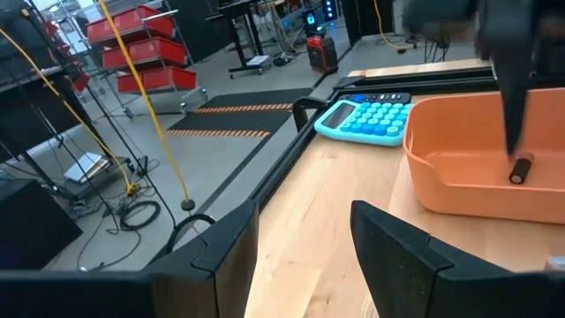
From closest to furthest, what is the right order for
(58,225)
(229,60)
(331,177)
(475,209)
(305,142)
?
(475,209), (331,177), (305,142), (58,225), (229,60)

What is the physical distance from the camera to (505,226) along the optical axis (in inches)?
11.08

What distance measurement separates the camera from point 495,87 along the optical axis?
48.2cm

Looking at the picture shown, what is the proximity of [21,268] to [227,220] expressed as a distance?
7.392 ft

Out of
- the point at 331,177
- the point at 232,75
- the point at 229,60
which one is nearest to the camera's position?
the point at 331,177

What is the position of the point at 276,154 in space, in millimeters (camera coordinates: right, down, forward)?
(-60, -56, 2106)

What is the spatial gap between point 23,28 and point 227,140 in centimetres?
157.1

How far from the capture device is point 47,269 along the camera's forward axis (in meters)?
1.691

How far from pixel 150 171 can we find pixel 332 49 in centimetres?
229.2

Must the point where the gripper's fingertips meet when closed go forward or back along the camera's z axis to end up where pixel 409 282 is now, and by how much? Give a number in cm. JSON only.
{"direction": "back", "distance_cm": 4.2}

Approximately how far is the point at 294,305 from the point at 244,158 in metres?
1.942

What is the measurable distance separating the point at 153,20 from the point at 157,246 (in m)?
2.568

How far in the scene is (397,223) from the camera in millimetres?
83

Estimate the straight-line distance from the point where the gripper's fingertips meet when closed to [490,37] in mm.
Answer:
173

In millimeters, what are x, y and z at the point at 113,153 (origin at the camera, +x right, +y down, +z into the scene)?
(-1661, -83, 2750)

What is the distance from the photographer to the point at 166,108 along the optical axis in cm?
374.6

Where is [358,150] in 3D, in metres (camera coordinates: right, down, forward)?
(0.117, -0.018, 0.454)

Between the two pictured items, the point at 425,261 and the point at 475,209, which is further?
the point at 475,209

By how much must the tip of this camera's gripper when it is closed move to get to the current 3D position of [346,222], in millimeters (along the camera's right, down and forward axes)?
(63, 53, 231)

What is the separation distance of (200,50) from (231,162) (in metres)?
3.130

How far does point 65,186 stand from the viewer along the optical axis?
2.275 meters

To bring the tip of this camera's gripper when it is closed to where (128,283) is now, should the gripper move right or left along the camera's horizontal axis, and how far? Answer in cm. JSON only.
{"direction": "left", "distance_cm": 2.9}

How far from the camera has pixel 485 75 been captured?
1.741 ft

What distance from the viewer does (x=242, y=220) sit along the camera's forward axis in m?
0.083

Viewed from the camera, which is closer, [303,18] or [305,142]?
[305,142]

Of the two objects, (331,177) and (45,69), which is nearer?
(331,177)

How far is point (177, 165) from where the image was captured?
2387mm
